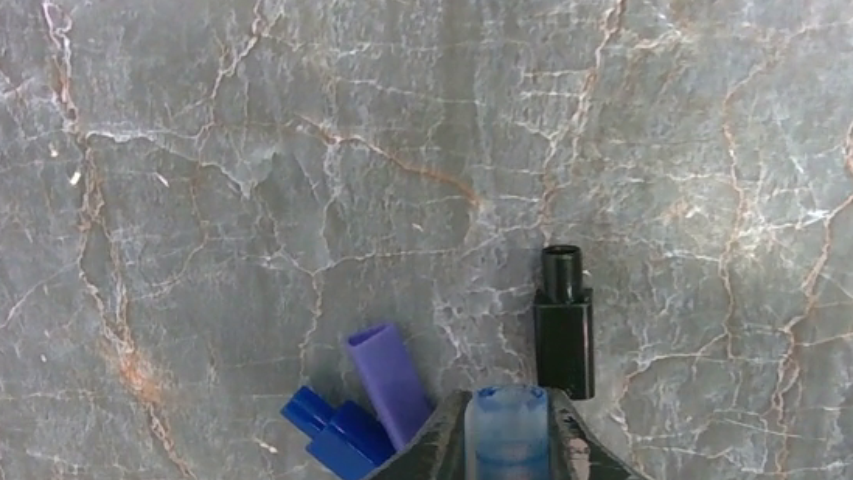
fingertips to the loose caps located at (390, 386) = 2.8 cm
